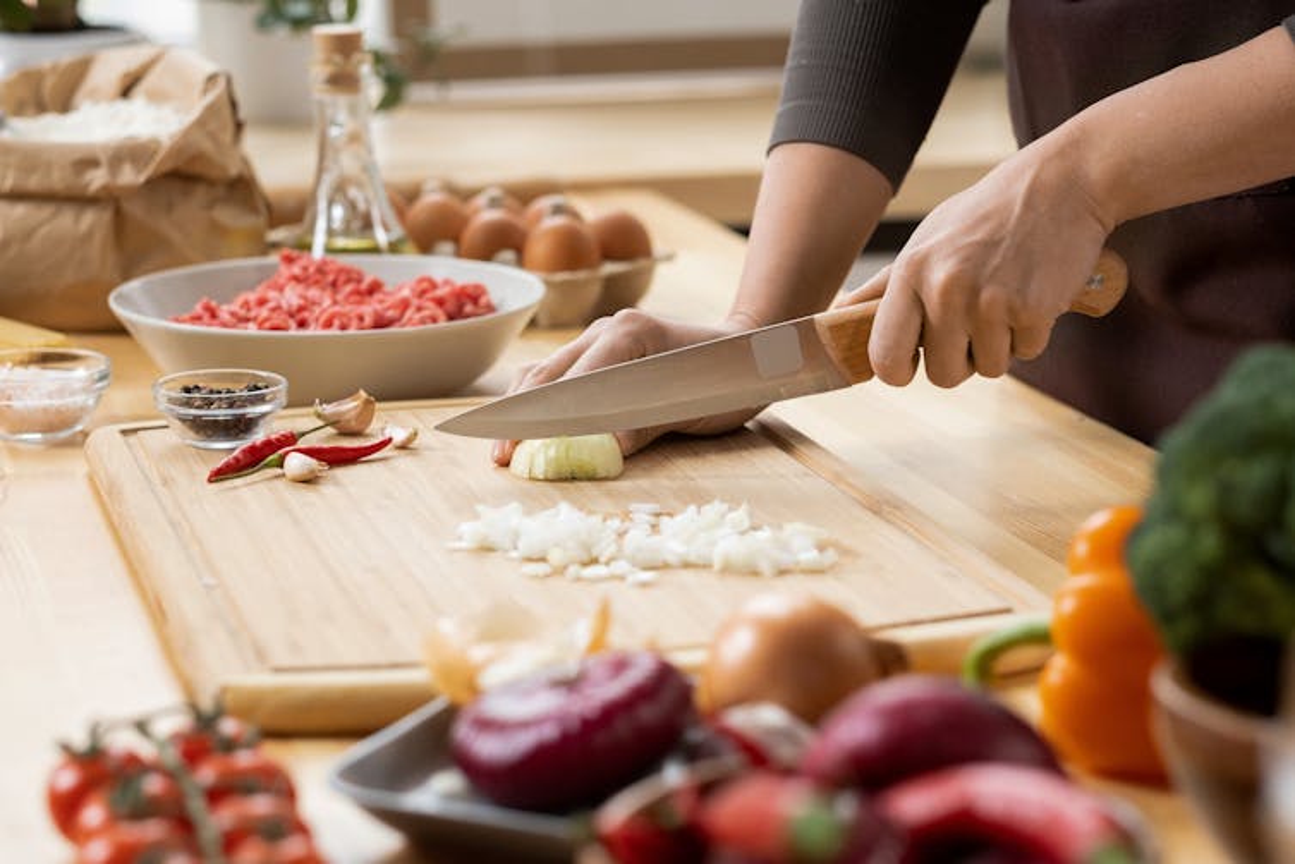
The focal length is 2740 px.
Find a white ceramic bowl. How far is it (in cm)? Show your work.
Location: (332, 347)
Endpoints: (122, 323), (521, 330)
Size in the image = √((521 − 122)² + (330 − 323)²) = 399 px
Real size ≈ 21.8 cm
Depth = focal length × real size ÷ size in the image = 2740 × 21.8 ÷ 399 = 149.7 cm
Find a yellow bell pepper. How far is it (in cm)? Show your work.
Location: (1093, 658)
Endpoints: (1089, 517), (1103, 775)
Size in the image = √((1103 − 1089)² + (775 − 517)²) = 258 px
Real size ≈ 9.3 cm
Depth = focal length × real size ÷ size in the image = 2740 × 9.3 ÷ 258 = 98.8 cm
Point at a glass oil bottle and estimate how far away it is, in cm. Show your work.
Location: (346, 155)
Endpoints: (334, 24), (354, 251)
Size in the image = √((354 − 334)² + (251 − 24)²) = 228 px
Real size ≈ 14.5 cm
Depth = focal length × real size ÷ size in the image = 2740 × 14.5 ÷ 228 = 174.3 cm
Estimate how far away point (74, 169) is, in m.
1.687
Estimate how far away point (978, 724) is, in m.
0.881
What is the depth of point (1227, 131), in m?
1.251
